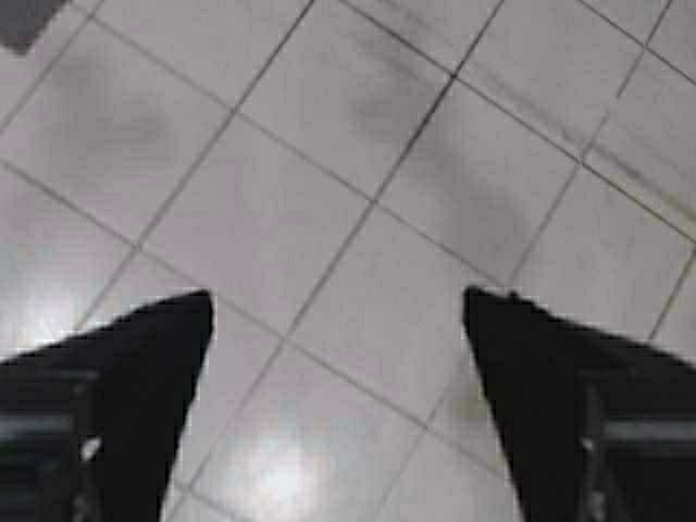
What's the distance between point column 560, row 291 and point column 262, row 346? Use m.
In the real scene, point column 560, row 291 and point column 262, row 346 are separated by 0.5 meters, point to point.
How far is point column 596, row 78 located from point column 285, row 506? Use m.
The Euclidean distance from point column 596, row 78 to point column 285, row 506 measures 0.9 meters.
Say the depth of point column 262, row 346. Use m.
Point column 262, row 346 appears at a camera distance of 1.2 meters.
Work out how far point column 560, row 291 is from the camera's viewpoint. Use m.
From where the picture was taken, point column 560, row 291 is about 1.3 meters away.
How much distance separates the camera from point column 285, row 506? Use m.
Measured from the camera, point column 285, row 506 is 1.2 meters away.
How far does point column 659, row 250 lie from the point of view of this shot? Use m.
Point column 659, row 250 is at a depth of 1.3 meters.
